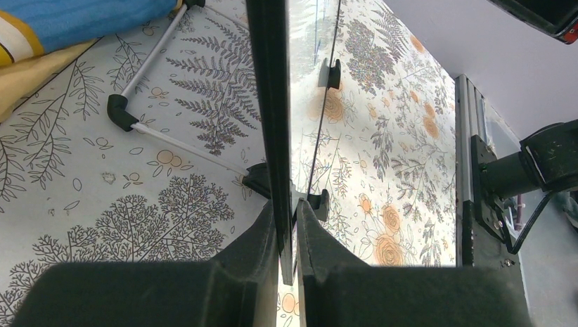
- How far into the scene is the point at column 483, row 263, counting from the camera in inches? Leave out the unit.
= 15.0
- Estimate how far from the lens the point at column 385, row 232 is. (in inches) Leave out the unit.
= 11.9
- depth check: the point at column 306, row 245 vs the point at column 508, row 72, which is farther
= point at column 508, row 72
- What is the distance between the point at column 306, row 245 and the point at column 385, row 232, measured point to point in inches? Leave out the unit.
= 9.3
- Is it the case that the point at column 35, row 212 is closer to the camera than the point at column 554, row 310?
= yes
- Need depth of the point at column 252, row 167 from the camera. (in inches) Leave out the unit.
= 9.4
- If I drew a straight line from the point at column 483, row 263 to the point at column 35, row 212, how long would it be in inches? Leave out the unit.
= 17.9
